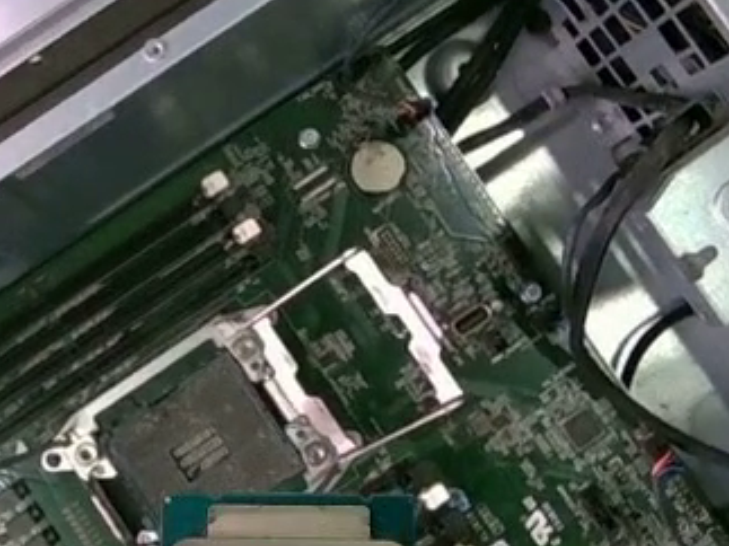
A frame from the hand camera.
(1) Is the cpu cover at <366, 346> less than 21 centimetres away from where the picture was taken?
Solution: Nope
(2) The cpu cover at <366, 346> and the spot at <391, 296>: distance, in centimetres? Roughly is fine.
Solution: Best guess: 2 centimetres.
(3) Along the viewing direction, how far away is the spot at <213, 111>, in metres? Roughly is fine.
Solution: About 0.29 metres from the camera.
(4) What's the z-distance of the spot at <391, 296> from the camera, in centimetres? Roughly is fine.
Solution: 34 centimetres, roughly.
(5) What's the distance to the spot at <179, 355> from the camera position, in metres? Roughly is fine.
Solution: Roughly 0.33 metres from the viewpoint.
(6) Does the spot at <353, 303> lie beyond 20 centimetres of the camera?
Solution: Yep
